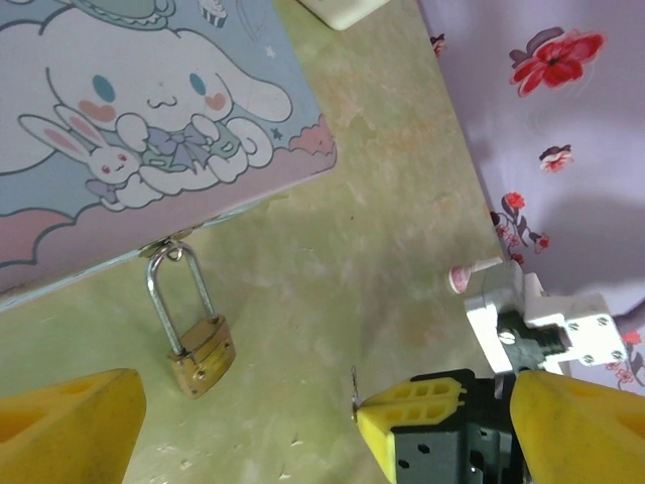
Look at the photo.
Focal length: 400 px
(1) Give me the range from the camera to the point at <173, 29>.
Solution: 5.5 in.
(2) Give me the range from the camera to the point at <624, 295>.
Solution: 21.9 in.
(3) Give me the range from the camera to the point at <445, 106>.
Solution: 22.5 in.
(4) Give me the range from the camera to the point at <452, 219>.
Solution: 18.6 in.
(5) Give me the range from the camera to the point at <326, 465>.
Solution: 9.1 in.
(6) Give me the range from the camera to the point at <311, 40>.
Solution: 13.8 in.
